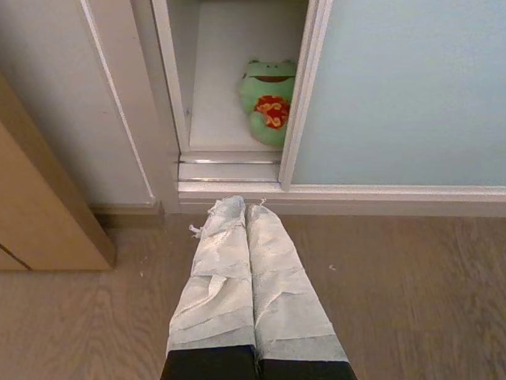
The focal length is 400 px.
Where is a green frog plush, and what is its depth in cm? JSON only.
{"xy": [267, 79], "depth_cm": 75.4}
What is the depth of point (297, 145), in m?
0.64
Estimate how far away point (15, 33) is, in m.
0.42
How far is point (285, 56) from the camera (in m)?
0.88
